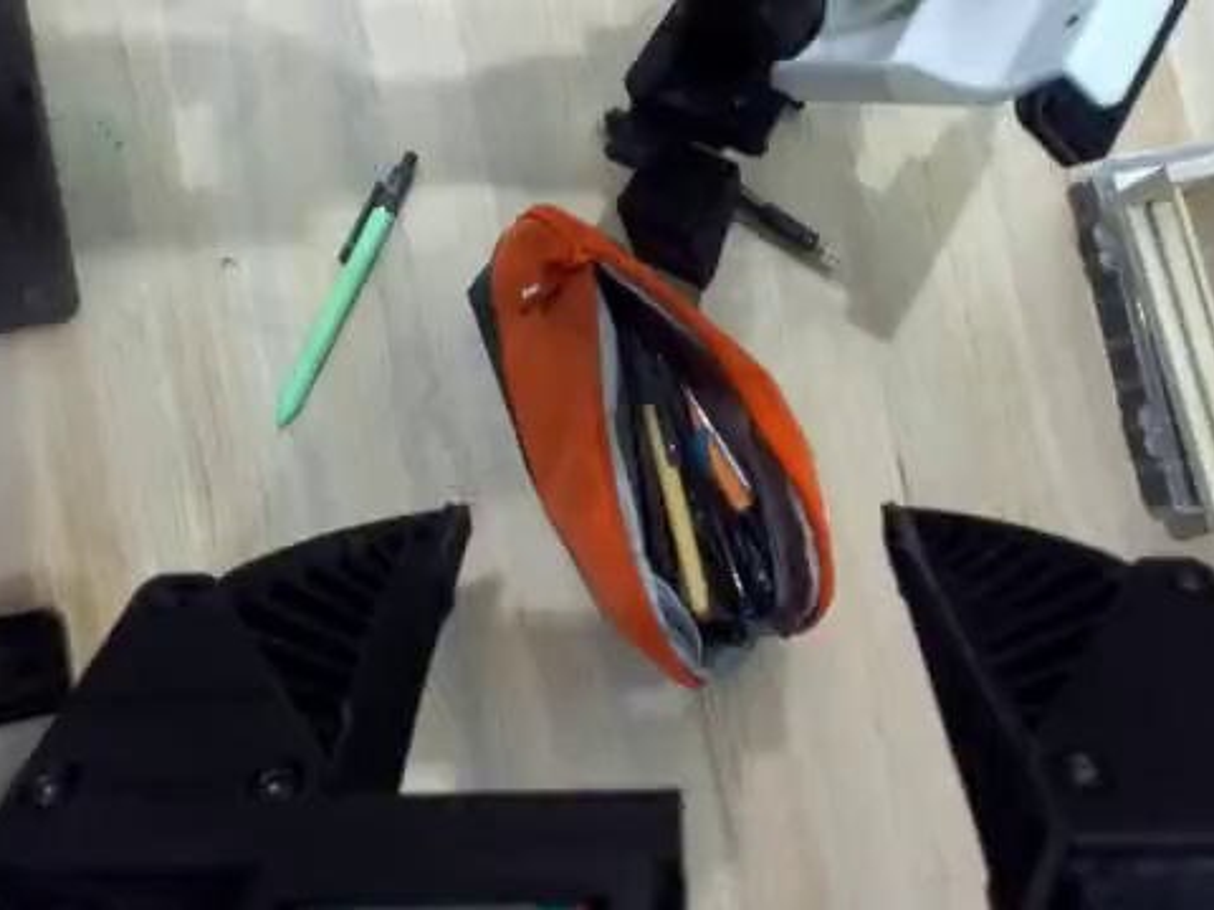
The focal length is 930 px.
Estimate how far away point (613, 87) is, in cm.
48.6
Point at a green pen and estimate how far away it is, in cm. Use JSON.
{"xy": [367, 238], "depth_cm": 44.9}
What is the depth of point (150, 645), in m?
0.13
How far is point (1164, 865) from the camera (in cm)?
10.0
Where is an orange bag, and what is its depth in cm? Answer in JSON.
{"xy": [565, 289], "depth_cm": 39.5}
